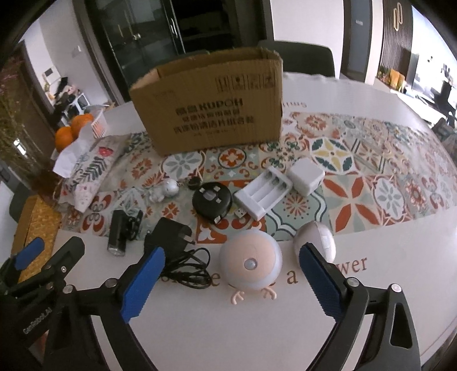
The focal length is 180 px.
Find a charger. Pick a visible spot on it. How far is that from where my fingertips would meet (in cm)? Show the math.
Where the fingertips would meet: pixel (232, 245), depth ≈ 12.9 cm
Charger: pixel (264, 195), depth ≈ 23.9 cm
Forward = object depth - fingertip depth = 23.9 - 12.9 = 11.0 cm
Right of the fingertips ≈ 4.5 cm
Down from the fingertips ≈ -3.7 cm
Distance = √(forward² + right² + down²) = √(11.0² + 4.5² + (-3.7)²) = 12.4 cm
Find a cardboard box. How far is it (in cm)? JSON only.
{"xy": [211, 114], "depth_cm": 25.2}
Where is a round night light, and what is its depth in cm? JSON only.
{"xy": [250, 264], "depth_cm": 17.0}
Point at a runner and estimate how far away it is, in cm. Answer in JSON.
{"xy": [357, 177], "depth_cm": 24.0}
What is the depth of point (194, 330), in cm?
16.2
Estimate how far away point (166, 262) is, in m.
0.19
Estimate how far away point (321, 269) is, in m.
0.08
